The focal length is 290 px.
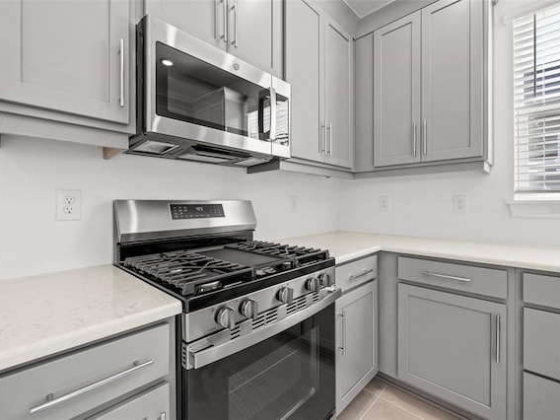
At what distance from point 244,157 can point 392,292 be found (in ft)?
4.05

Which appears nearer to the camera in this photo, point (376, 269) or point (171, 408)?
point (171, 408)

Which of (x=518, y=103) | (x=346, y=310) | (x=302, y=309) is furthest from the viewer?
(x=518, y=103)

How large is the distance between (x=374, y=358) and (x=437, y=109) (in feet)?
5.47

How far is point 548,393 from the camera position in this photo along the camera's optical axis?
53.6 inches

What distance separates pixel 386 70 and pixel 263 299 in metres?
1.95

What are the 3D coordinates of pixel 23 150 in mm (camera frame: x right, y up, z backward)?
(-984, 229, -1082)

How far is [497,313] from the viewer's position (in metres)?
1.49

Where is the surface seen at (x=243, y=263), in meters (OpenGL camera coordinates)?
(-0.16, -0.23, -1.25)

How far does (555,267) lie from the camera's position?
1313 millimetres

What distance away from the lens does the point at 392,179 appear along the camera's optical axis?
8.11 feet

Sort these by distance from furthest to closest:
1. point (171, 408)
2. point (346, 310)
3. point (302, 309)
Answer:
point (346, 310), point (302, 309), point (171, 408)

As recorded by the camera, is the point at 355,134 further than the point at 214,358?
Yes

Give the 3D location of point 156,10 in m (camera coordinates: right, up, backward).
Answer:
(-0.48, 0.78, -1.12)

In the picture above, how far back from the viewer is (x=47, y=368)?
614 mm

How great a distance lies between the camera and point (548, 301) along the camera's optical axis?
1.35 meters

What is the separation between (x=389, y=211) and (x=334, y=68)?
121 centimetres

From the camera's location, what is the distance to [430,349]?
1713 millimetres

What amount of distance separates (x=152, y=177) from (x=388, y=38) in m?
1.95

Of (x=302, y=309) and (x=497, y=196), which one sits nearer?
(x=302, y=309)

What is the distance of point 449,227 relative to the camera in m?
2.20

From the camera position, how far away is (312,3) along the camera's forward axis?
188 cm

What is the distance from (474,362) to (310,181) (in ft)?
5.04
